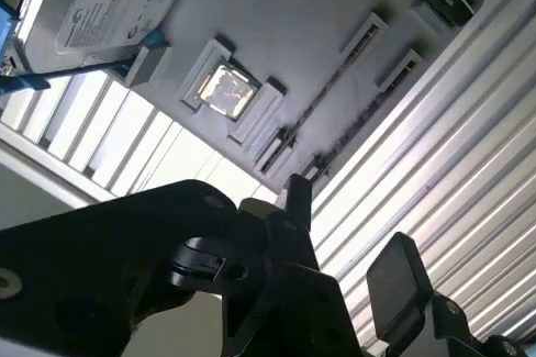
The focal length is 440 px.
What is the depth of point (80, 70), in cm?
25.1
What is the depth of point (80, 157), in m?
0.37
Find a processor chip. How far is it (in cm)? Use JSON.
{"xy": [227, 91], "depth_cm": 32.5}
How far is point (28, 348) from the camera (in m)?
0.06
